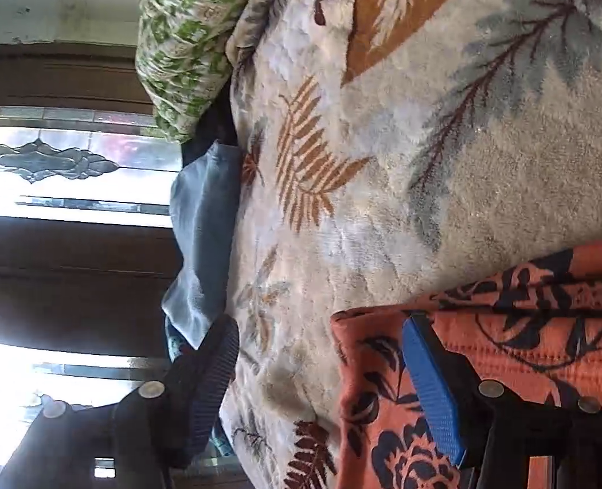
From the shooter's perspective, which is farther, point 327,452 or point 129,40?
point 129,40

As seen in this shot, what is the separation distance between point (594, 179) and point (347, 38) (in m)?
0.230

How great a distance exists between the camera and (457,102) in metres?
0.160

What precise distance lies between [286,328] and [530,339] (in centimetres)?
24.1

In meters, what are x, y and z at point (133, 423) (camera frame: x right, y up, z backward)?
(-0.037, -0.040, -0.065)

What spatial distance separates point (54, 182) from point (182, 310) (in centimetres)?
71.4

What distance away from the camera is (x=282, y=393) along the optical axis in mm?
292

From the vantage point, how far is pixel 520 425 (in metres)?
0.059

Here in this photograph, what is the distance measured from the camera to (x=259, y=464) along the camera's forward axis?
356 millimetres

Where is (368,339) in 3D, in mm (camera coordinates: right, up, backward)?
(31, -44, -158)

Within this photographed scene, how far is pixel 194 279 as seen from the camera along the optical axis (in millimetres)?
516

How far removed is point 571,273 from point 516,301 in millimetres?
24

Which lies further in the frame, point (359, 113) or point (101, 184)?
point (101, 184)

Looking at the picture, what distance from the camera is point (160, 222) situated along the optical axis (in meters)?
1.049

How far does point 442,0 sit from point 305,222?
0.677 ft

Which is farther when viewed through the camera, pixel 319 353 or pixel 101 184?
pixel 101 184

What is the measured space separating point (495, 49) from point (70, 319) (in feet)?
3.864

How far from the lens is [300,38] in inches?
13.43

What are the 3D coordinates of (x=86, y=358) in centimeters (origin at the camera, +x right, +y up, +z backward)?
(-70.8, -38.0, -96.3)

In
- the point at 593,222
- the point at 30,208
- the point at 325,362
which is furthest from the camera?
the point at 30,208

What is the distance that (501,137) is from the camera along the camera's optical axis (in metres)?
0.136

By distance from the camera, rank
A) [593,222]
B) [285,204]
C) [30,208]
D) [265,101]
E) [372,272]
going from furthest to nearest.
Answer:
1. [30,208]
2. [265,101]
3. [285,204]
4. [372,272]
5. [593,222]

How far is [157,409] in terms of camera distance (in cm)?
7.2
